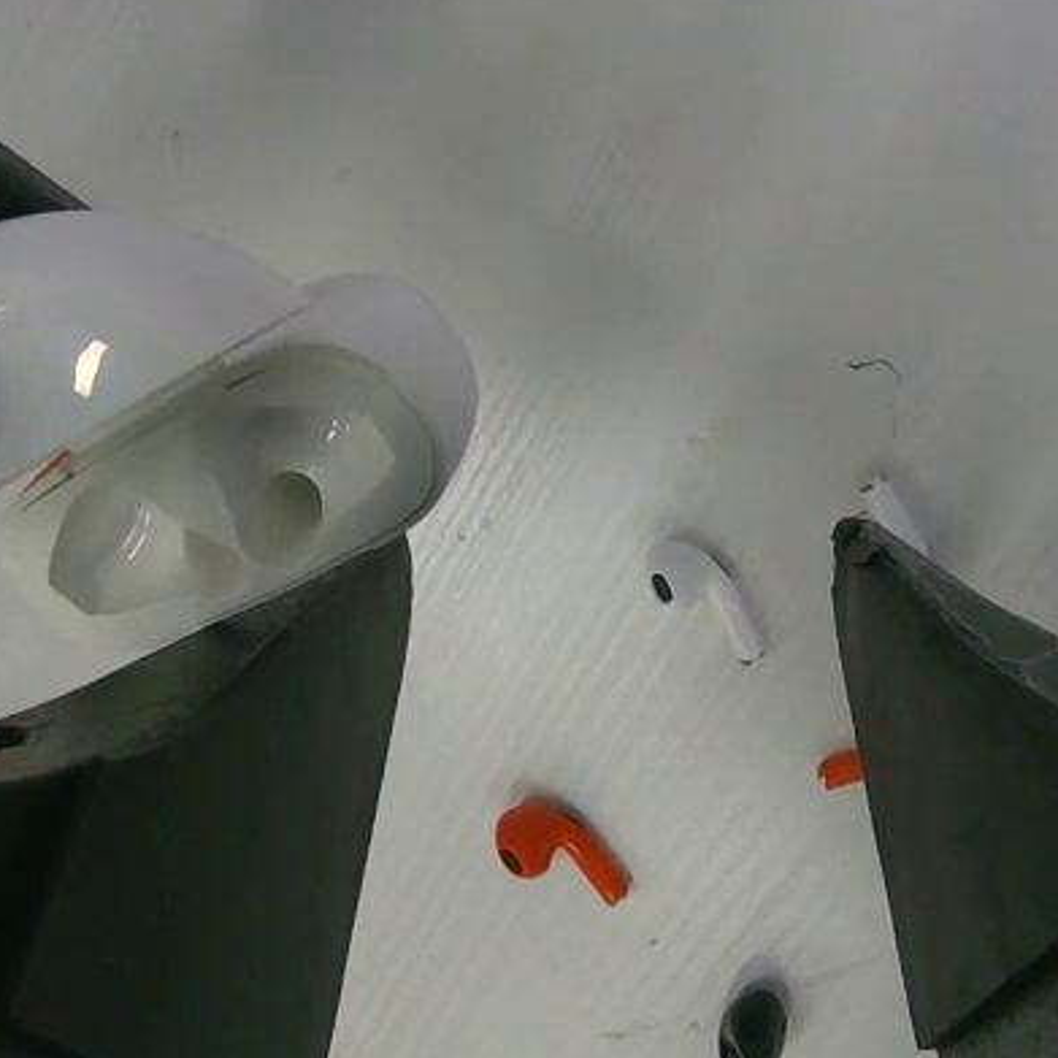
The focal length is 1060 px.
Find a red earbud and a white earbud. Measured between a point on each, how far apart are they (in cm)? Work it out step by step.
Red earbud: at (534, 829), depth ≈ 23.0 cm
White earbud: at (691, 577), depth ≈ 22.2 cm
Difference across the image ≈ 6.6 cm
Depth difference = 23.0 − 22.2 = 0.8 cm
Straight-line distance = √(difference across the image² + depth difference²) = √(6.6² + 0.8²) = 6.6 cm
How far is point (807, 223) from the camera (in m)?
0.216
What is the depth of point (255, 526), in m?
0.089
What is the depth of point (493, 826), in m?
0.240
